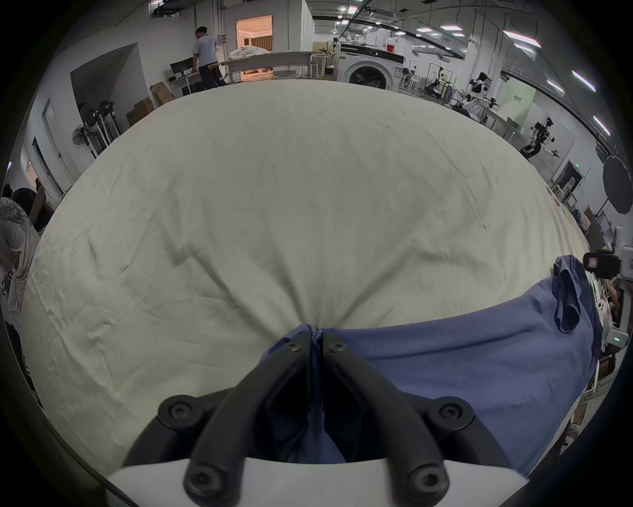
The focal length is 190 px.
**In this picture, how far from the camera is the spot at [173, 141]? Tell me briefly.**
Close to 219 millimetres.

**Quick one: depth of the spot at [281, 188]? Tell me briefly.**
That's 150 millimetres.

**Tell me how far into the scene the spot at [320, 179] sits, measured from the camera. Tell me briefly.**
Depth: 160 millimetres.

